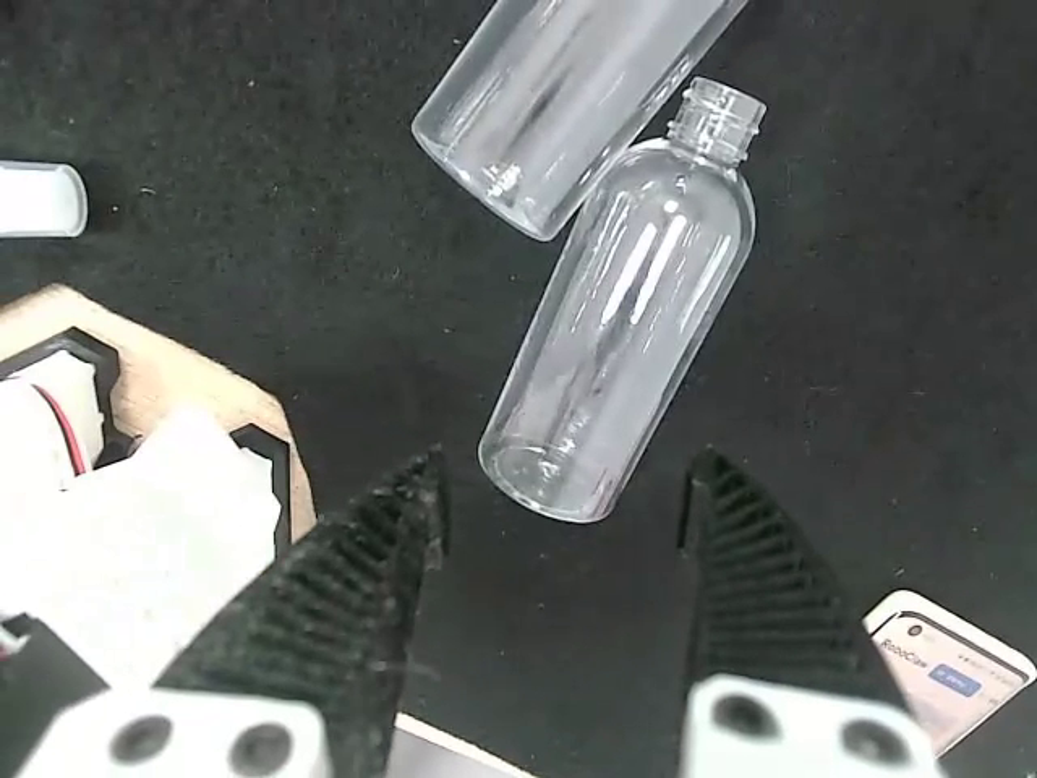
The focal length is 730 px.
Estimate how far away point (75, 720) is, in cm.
7.5
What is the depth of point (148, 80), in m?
0.177
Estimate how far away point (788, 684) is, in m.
0.081
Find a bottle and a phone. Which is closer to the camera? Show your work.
Bottle: at (657, 250), depth ≈ 17.0 cm
Phone: at (956, 673), depth ≈ 27.0 cm
Depths: 17.0 < 27.0
Closer: bottle
